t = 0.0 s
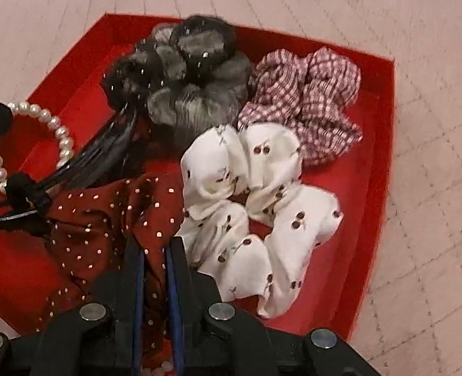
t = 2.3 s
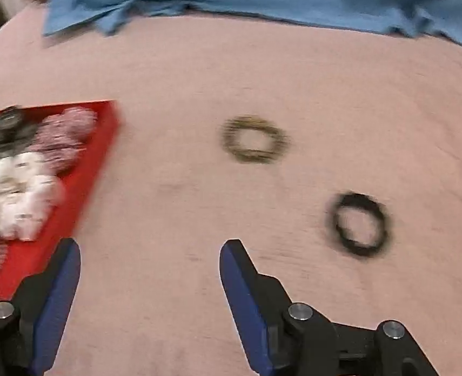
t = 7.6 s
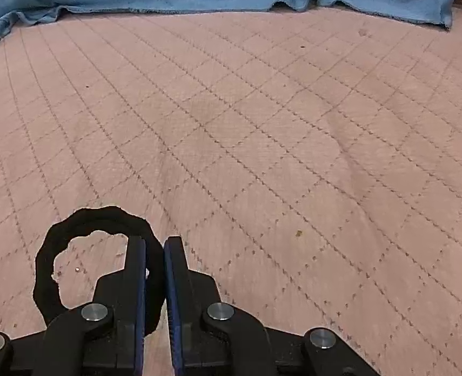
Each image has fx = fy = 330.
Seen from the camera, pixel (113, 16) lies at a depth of 43.1 cm.
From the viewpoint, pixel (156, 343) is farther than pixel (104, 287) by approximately 7.6 cm.
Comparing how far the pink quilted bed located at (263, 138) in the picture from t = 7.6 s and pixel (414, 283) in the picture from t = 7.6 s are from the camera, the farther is the pink quilted bed located at (263, 138) in the picture from t = 7.6 s.
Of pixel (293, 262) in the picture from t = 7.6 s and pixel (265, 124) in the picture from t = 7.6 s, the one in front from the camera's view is pixel (293, 262) in the picture from t = 7.6 s.
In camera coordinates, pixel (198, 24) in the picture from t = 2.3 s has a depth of 49.9 cm.
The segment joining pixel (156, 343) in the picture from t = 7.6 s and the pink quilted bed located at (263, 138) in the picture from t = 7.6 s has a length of 16.5 cm.
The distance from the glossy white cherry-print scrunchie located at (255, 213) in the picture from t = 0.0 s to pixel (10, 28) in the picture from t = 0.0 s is 41.2 cm.
